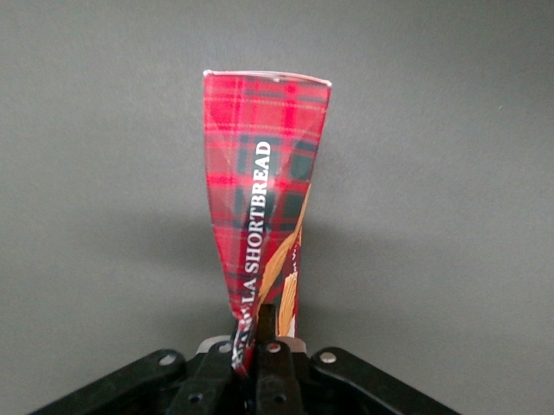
Query: Is pixel column 39, row 159 nearer the camera than the red cookie box near column 264, row 203, or is it the reverse?
Result: The red cookie box near column 264, row 203.
Query: camera to pixel column 81, row 162 distance pls
Result: ~21.5 cm.
Query: distance camera pixel column 376, row 363
Result: ~23.2 cm.
Query: Tell me the distance from the viewpoint to pixel column 92, row 303.
Result: ~22.3 cm.
